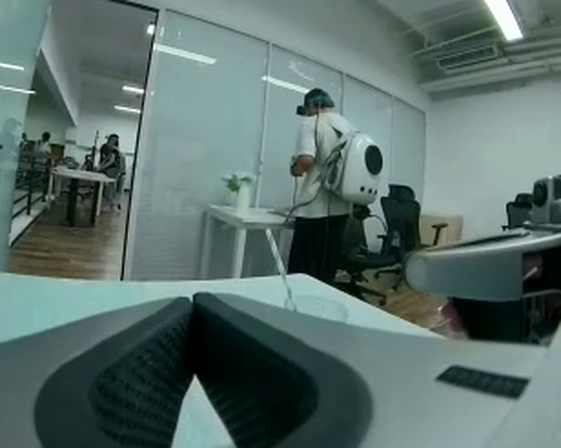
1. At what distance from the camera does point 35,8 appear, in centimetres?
Estimated at 83.0 centimetres.
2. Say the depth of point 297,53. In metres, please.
The camera is 2.491 metres from point 297,53.
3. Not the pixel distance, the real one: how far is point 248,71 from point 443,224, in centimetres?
About 262.2 centimetres.
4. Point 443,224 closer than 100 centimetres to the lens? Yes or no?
No
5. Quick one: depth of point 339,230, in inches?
75.3 inches, roughly.
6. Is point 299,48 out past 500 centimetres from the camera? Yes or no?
No
